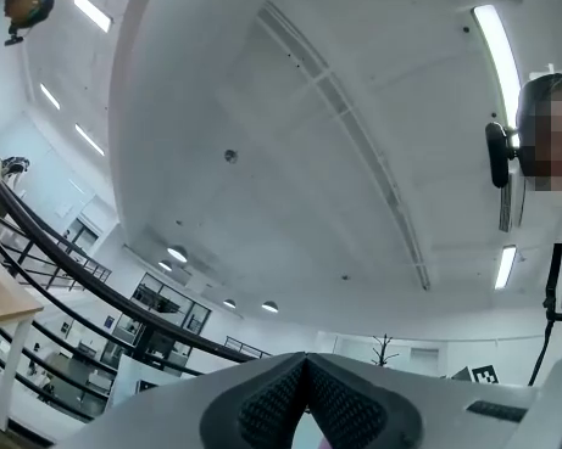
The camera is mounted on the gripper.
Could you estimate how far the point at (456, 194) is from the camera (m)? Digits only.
1.75
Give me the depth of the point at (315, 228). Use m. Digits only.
3.27
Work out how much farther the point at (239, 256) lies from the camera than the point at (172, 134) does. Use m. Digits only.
2.01
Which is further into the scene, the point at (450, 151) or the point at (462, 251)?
point at (462, 251)
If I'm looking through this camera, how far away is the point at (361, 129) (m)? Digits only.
1.70
